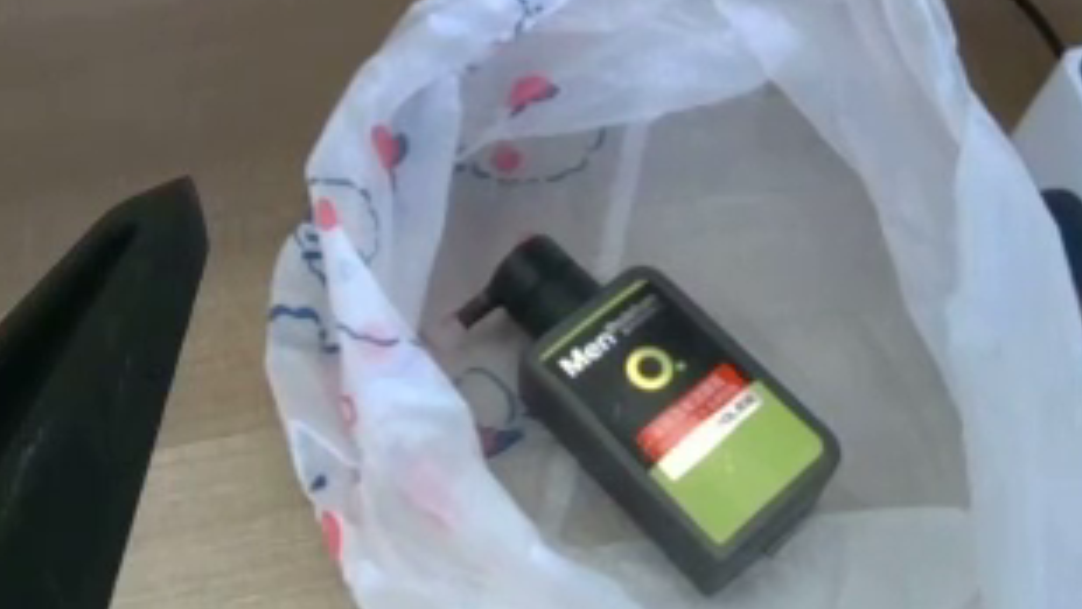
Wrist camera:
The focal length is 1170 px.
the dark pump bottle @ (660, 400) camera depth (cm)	37
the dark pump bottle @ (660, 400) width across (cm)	6
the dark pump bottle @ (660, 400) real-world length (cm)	13
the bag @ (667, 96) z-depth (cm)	47
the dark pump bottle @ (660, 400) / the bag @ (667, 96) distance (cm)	15
